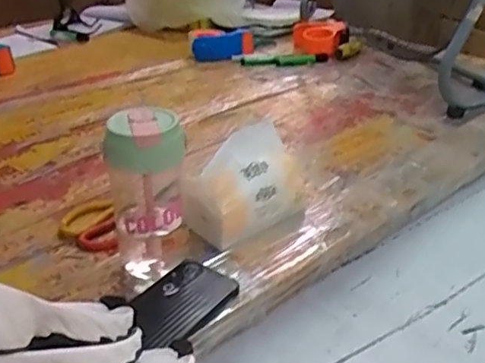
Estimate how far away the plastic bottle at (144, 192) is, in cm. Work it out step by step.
Opposite edges: (143, 106), (143, 279)
Real size ≈ 19.7 cm
Size in pixels = 279 - 106 = 173 px
Focal length ≈ 590 px
Distance from the camera = focal length · real size / size in pixels = 590 · 19.7 / 173 = 67.2 cm
